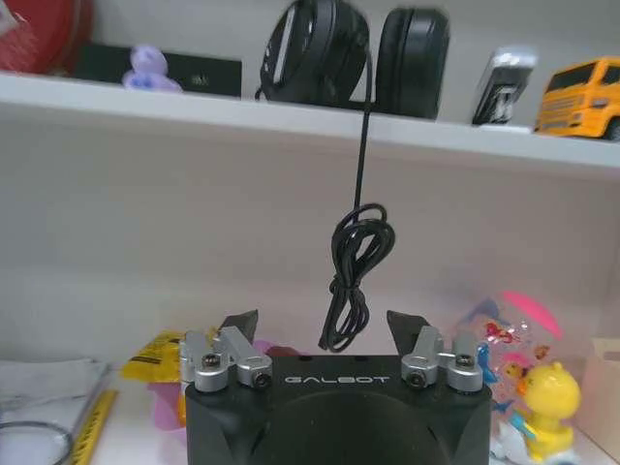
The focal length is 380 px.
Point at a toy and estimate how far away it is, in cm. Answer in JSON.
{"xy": [535, 438], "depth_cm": 39.9}
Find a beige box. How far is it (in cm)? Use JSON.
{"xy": [597, 418], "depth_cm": 46.8}
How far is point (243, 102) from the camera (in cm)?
25.5
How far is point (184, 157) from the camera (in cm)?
48.7
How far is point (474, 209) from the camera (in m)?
0.530
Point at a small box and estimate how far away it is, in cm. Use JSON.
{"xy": [104, 63], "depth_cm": 38.0}
